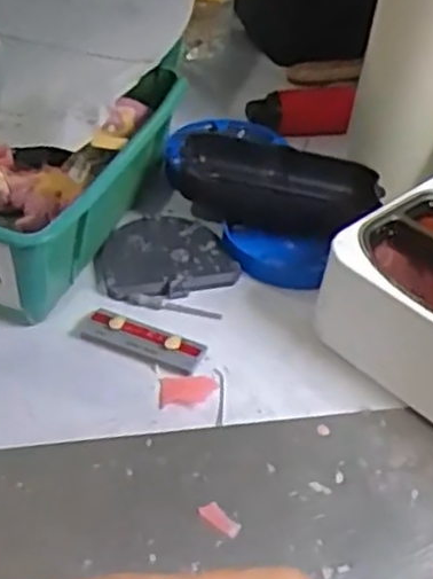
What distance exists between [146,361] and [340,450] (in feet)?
0.329

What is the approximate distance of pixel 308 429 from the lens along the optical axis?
1.201 ft

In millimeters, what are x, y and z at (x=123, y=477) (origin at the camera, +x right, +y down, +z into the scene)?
(-40, 80, 331)

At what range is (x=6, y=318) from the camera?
15.33 inches

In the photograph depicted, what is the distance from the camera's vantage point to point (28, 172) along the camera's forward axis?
44.3 cm

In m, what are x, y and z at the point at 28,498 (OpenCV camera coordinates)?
(-0.078, 0.087, 0.318)

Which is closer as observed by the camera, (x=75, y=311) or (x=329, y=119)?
(x=75, y=311)

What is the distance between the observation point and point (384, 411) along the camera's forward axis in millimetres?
379

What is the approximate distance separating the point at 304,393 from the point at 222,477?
68 millimetres

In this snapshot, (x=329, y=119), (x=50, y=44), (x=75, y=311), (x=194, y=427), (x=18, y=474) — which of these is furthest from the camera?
(x=329, y=119)

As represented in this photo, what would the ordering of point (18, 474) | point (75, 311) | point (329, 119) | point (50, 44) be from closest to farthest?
point (18, 474) < point (75, 311) < point (50, 44) < point (329, 119)

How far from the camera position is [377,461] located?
353 millimetres

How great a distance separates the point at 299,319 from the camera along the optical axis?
42.2cm

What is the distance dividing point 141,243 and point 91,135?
0.067 meters

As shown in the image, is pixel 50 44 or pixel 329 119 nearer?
pixel 50 44

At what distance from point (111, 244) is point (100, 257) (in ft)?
0.042

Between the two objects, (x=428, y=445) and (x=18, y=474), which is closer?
(x=18, y=474)

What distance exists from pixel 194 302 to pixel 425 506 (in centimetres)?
15.5

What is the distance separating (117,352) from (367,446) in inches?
4.94

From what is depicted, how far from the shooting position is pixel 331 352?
15.89 inches

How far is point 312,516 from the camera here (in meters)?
0.329

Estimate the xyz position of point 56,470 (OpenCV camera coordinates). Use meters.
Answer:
(-0.068, 0.077, 0.329)

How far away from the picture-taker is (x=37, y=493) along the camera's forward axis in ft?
1.049
